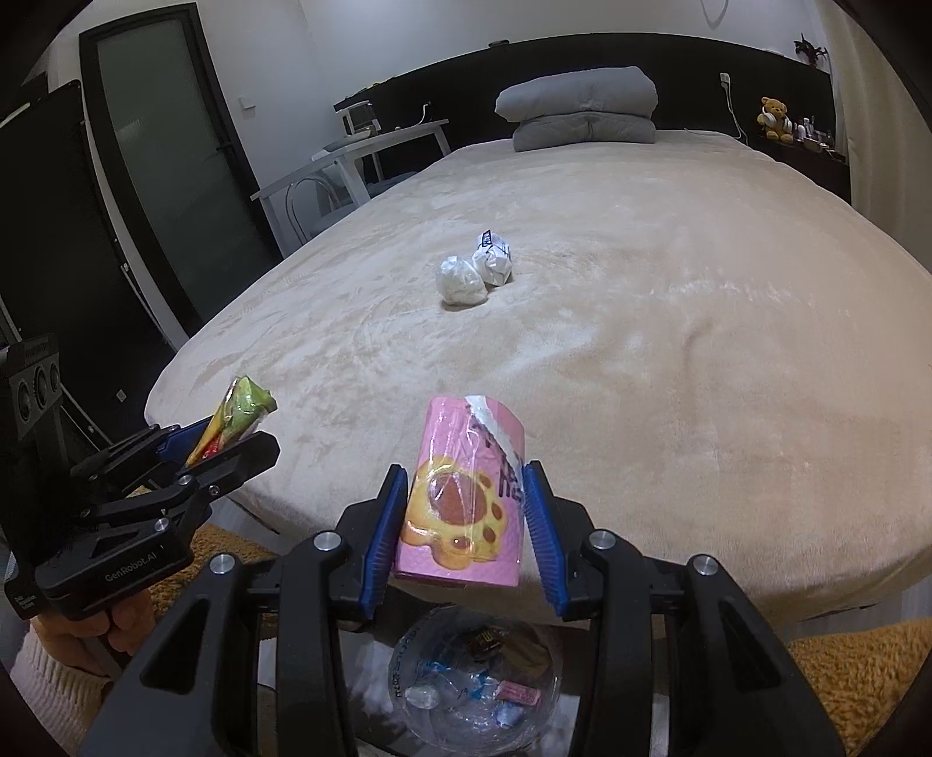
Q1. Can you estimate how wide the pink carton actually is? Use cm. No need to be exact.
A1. roughly 3 cm

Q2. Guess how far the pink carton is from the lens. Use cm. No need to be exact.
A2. roughly 10 cm

